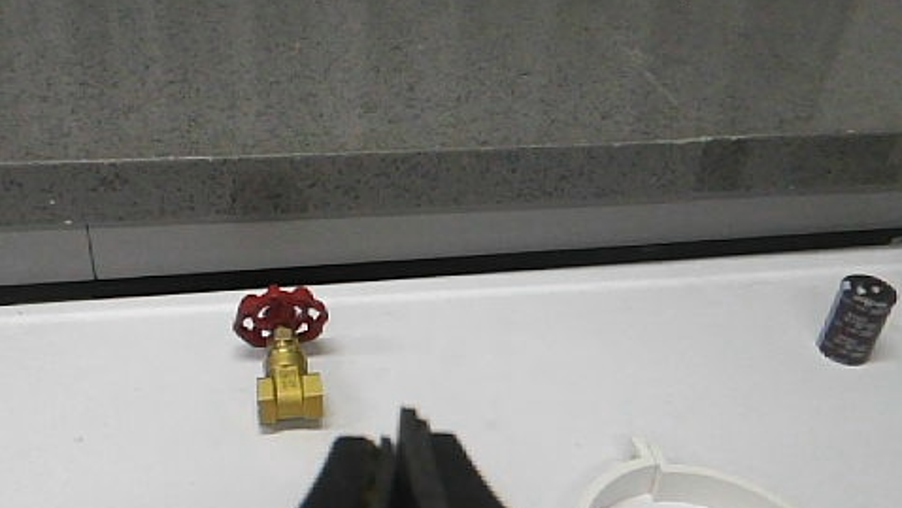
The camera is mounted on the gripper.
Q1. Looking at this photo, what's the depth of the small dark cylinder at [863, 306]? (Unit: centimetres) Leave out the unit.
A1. 51.3

